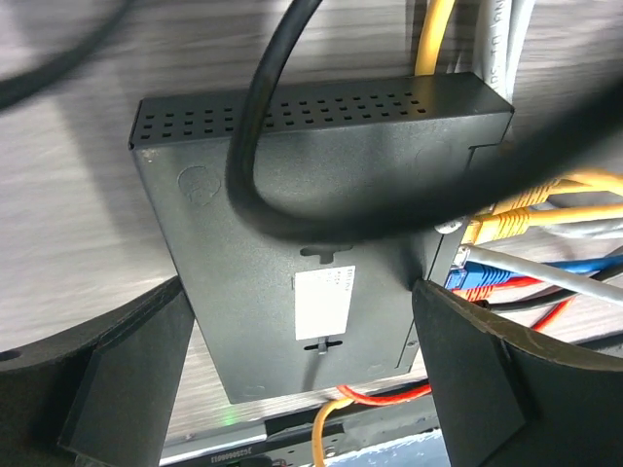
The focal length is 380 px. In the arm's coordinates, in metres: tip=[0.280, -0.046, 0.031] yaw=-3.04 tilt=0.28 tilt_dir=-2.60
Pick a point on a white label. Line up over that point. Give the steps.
White label: pixel (323, 291)
Going straight down, the gripper lands at: (303, 282)
Error right in the picture ≈ 0.005 m
Error up in the picture ≈ 0.003 m
Picture right, in the arm's axes = (cos(yaw), sin(yaw)) = (cos(-3.04), sin(-3.04)) = (-0.995, -0.101)
Picture up, in the arm's axes = (-sin(yaw), cos(yaw)) = (0.101, -0.995)
Move = error right × picture right + error up × picture up = 0.005 × (-0.995, -0.101) + 0.003 × (0.101, -0.995) = (-0.005, -0.003) m
Goal = tip + move = (0.280, -0.046) + (-0.005, -0.003) = (0.275, -0.049) m
Distance to move = √((-0.005)² + (-0.003)²) = 0.006 m
Lined up before the move (within 0.02 m)? 0.006 < 0.02, so yes
